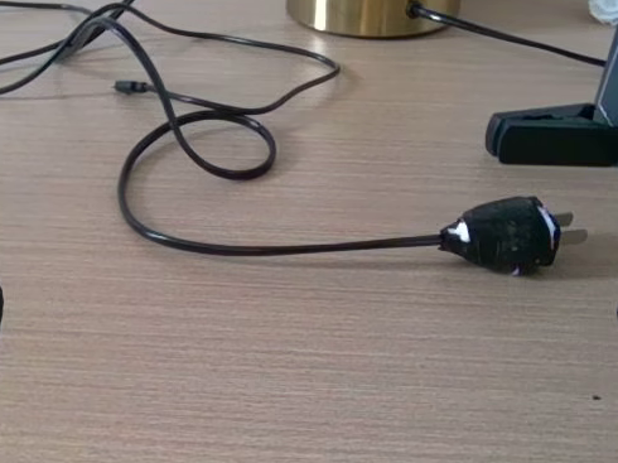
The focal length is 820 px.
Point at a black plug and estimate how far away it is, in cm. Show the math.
Location: (505, 234)
Endpoints: (501, 199), (521, 272)
Apparent size = sqrt((521 - 501)**2 + (272 - 199)**2) = 76 px
Physical size ~ 2.8 cm
Distance from the camera = focal length * physical size / apparent size = 820 * 2.8 / 76 = 30.2 cm
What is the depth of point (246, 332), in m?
0.289
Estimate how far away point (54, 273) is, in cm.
31.7
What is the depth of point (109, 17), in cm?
49.3
